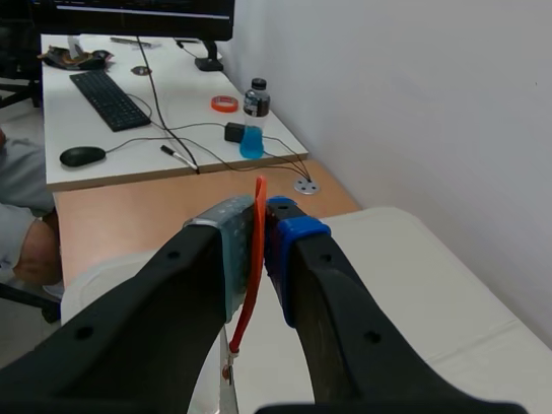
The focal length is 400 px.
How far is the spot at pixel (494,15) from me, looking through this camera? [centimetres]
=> Depth: 60.5 centimetres.
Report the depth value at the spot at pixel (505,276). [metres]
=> It's 0.676 metres away.
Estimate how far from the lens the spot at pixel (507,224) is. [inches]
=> The depth is 25.7 inches.
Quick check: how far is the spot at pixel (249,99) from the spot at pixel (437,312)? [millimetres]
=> Just about 723 millimetres.
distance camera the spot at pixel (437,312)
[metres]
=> Somewhere near 0.527 metres.
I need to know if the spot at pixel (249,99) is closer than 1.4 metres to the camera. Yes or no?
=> Yes.
